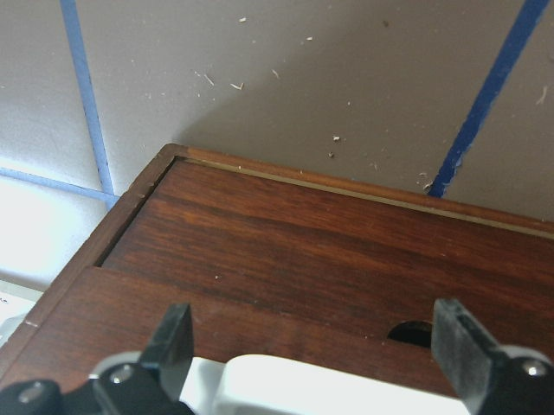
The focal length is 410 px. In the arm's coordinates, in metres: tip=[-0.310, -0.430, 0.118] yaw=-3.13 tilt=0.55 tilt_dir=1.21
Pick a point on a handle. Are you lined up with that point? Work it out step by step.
Handle: at (294, 380)
Spot straight below the gripper: (347, 141)
Error right in the picture ≈ -0.004 m
Error up in the picture ≈ -0.029 m
Picture right, in the arm's axes = (cos(yaw), sin(yaw)) = (cos(-3.13), sin(-3.13)) = (-1.000, -0.012)
Picture up, in the arm's axes = (-sin(yaw), cos(yaw)) = (0.012, -1.000)
Move = error right × picture right + error up × picture up = -0.004 × (-1.000, -0.012) + (-0.029) × (0.012, -1.000) = (0.004, 0.029) m
New position = tip + move = (-0.310, -0.430) + (0.004, 0.029) = (-0.306, -0.401) m
Distance to move = √(0.004² + 0.029²) = 0.029 m
Lined up (within 0.02 m)? 0.029 ≥ 0.02, so no
